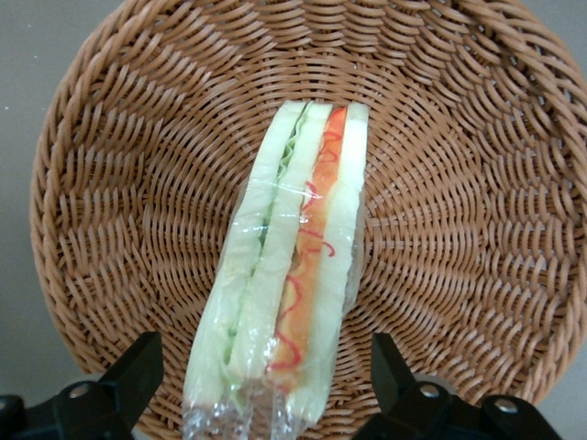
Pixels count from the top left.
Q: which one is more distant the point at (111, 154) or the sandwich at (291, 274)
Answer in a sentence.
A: The point at (111, 154) is more distant.
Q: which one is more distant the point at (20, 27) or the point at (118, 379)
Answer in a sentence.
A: The point at (20, 27) is more distant.
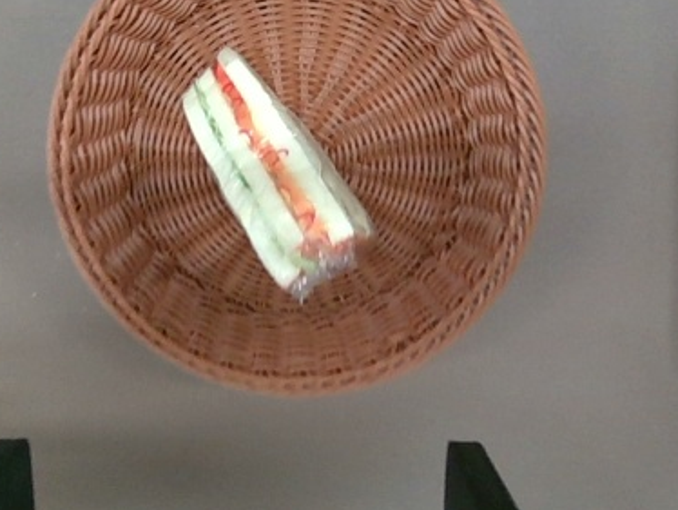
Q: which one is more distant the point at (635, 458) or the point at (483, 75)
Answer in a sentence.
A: The point at (635, 458) is more distant.
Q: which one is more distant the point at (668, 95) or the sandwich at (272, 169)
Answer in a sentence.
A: The point at (668, 95) is more distant.
